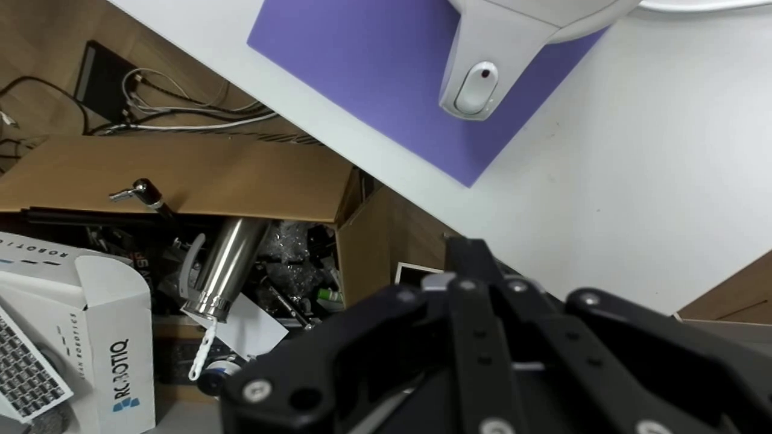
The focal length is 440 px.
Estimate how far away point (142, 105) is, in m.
1.236
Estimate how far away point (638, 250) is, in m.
0.479
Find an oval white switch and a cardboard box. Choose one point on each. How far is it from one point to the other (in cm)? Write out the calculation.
Oval white switch: pixel (476, 90), depth ≈ 24.0 cm
Cardboard box: pixel (242, 175), depth ≈ 90.2 cm
Difference across the image ≈ 34.6 cm
Depth difference = 90.2 − 24.0 = 66.2 cm
Distance = √(difference across the image² + depth difference²) = √(34.6² + 66.2²) = 74.7 cm
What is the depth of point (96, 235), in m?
0.914
